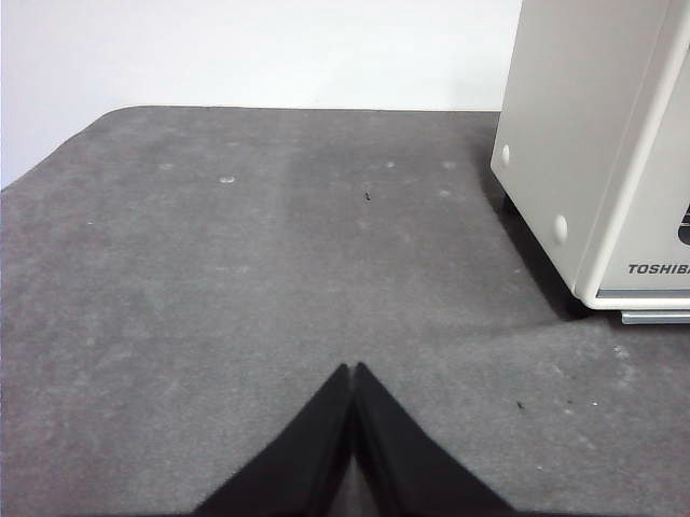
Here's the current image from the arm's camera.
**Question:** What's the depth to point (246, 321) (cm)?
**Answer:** 31.6 cm

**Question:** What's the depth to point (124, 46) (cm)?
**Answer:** 64.7 cm

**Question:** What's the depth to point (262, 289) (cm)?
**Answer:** 34.6 cm

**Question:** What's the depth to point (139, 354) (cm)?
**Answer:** 28.9 cm

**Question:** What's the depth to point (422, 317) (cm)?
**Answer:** 32.5 cm

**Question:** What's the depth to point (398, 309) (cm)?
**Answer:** 33.1 cm

